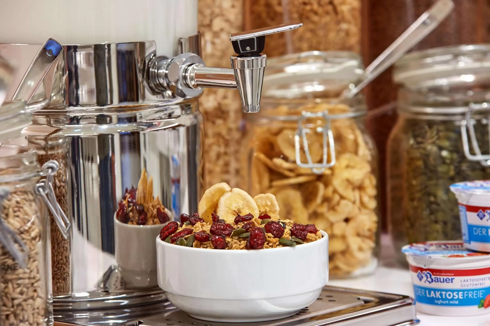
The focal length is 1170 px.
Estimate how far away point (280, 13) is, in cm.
117.4
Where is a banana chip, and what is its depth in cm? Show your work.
Location: (293, 181)
Opposite edges: (272, 184), (316, 177)
Span in pixels = sqrt((316 - 272)^2 + (184 - 177)^2) = 45 px
Physical span ≈ 4.3 cm
Depth = focal length * physical span / span in pixels = 1170 * 4.3 / 45 = 111.8 cm
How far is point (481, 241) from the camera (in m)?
1.042
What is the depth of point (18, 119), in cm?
86.8
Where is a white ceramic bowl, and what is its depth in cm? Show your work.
Location: (243, 279)
Opposite edges: (159, 282), (327, 278)
Span in pixels = sqrt((327 - 159)^2 + (282 - 278)^2) = 168 px
Physical span ≈ 12.7 cm
Depth = focal length * physical span / span in pixels = 1170 * 12.7 / 168 = 88.4 cm
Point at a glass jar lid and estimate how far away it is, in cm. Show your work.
Location: (312, 74)
Opposite edges: (264, 81), (363, 67)
Span in pixels = sqrt((363 - 264)^2 + (81 - 67)^2) = 100 px
Physical span ≈ 9.9 cm
Depth = focal length * physical span / span in pixels = 1170 * 9.9 / 100 = 115.8 cm
